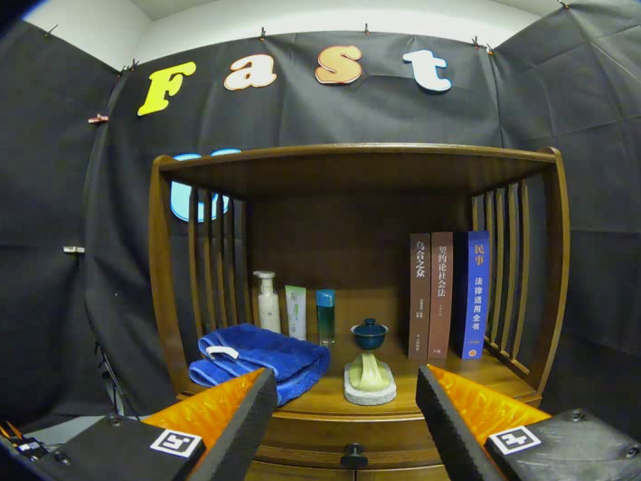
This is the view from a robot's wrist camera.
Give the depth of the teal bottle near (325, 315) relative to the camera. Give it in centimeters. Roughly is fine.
59 centimeters, roughly.
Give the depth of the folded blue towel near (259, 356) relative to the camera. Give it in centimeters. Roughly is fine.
41 centimeters, roughly.
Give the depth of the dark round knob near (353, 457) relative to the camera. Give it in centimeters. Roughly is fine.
28 centimeters, roughly.
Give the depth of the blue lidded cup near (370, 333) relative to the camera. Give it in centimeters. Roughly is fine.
55 centimeters, roughly.
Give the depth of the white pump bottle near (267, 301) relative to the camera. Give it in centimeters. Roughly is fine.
60 centimeters, roughly.
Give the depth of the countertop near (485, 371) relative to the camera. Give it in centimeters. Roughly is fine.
40 centimeters, roughly.
